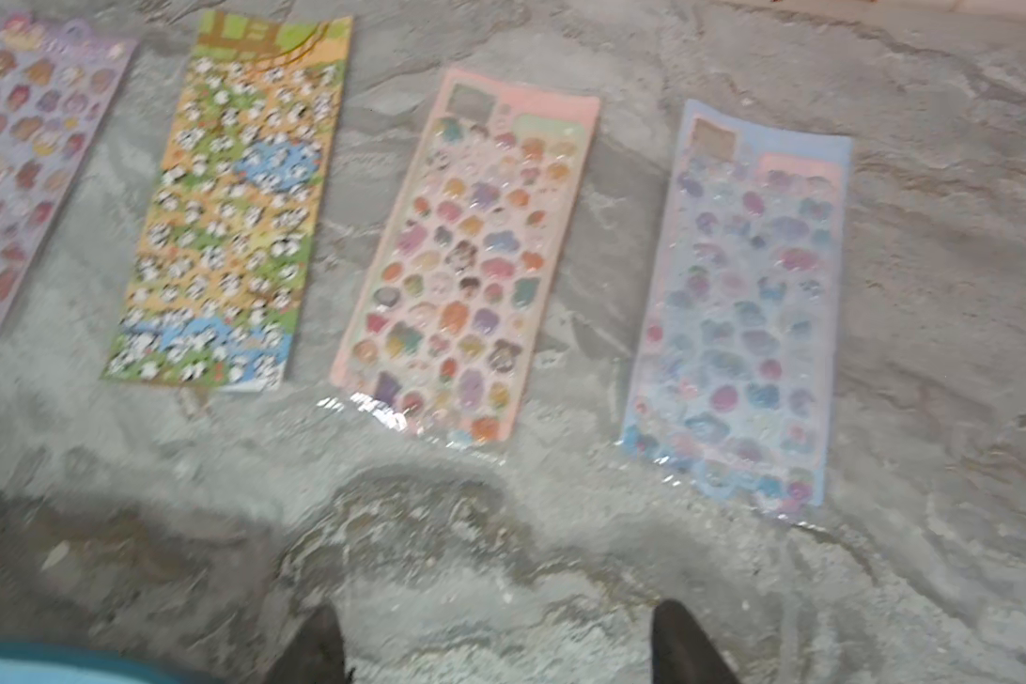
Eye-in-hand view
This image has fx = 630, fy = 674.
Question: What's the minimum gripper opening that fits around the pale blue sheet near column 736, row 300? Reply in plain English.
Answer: The true width of the pale blue sheet near column 736, row 300 is 9.4 centimetres.

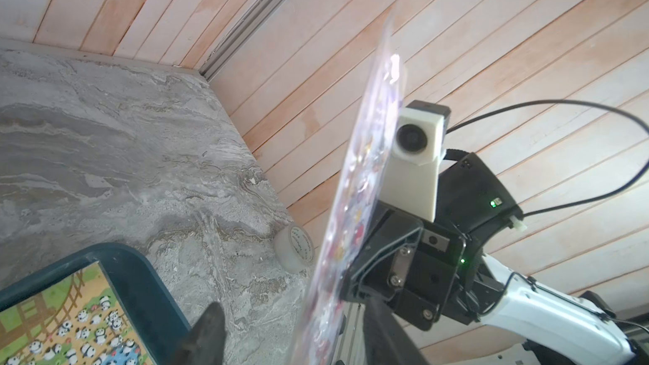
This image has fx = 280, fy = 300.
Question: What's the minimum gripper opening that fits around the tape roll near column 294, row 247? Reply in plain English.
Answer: The true width of the tape roll near column 294, row 247 is 9.2 centimetres.

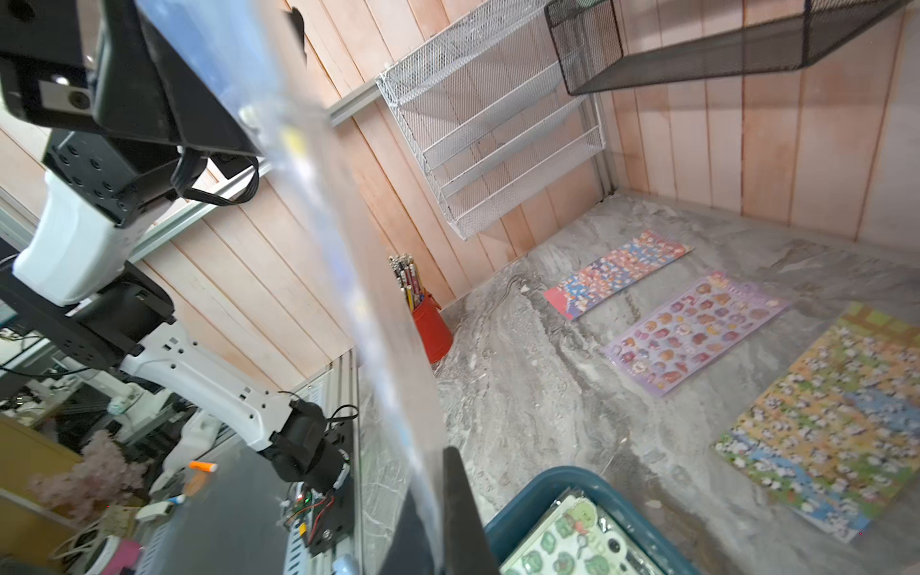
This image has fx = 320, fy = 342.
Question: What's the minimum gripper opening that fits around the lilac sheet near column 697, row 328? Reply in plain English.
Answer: The true width of the lilac sheet near column 697, row 328 is 9.5 centimetres.

